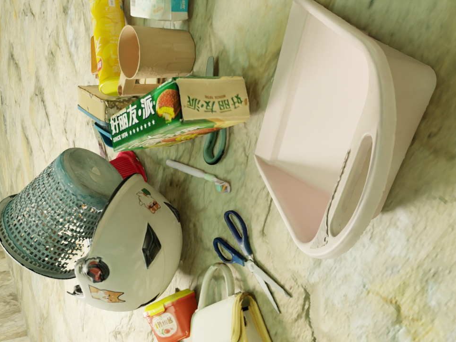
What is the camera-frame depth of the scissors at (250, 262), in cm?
66.4
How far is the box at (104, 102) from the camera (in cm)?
96.1
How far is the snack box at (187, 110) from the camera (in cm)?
65.8
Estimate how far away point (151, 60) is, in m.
0.689
